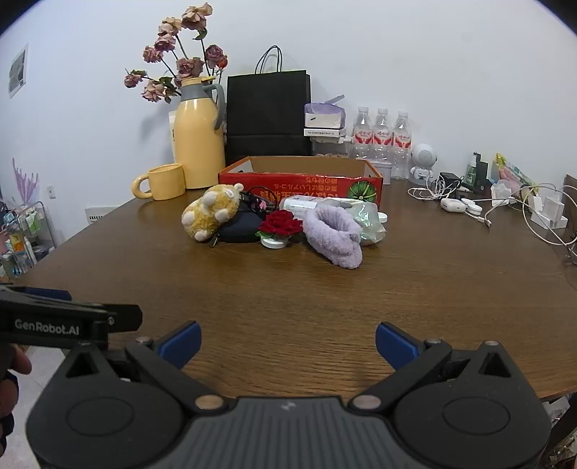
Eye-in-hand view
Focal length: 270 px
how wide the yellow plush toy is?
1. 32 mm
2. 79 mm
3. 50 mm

3.

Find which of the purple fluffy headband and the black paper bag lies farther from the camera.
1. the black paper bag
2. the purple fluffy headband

1.

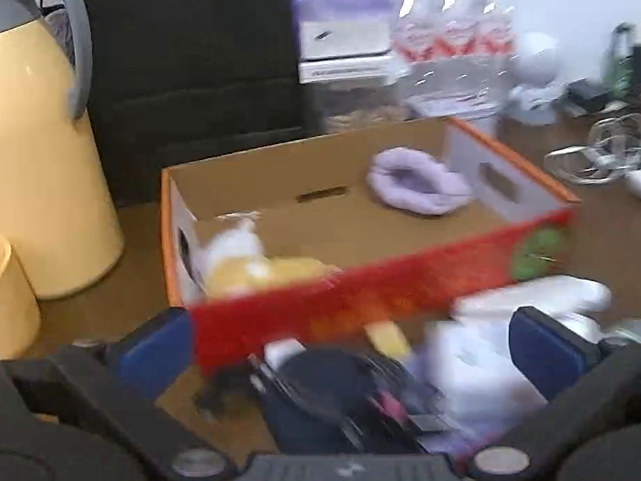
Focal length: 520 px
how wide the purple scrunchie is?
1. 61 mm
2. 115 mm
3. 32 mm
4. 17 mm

1.

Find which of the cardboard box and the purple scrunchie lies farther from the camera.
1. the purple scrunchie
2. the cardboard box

1.

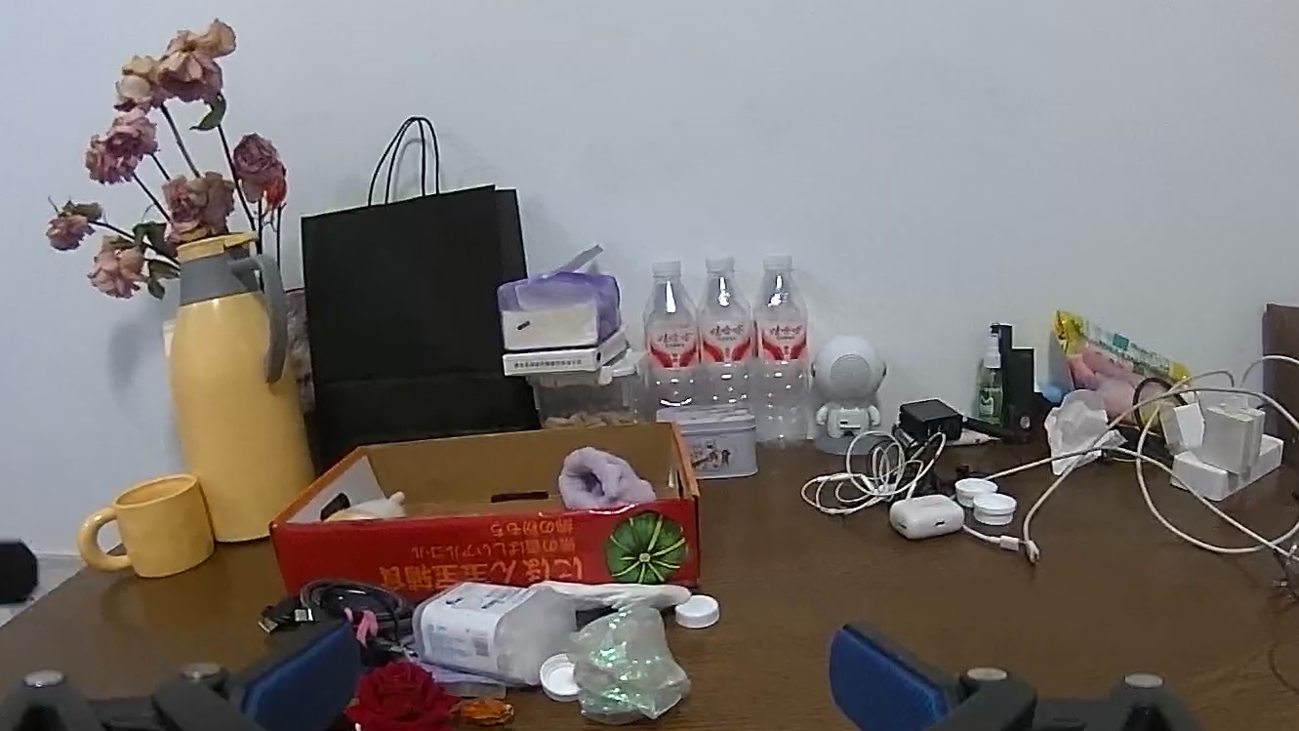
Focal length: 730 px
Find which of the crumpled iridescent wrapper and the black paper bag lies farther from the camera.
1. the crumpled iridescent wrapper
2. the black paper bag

2.

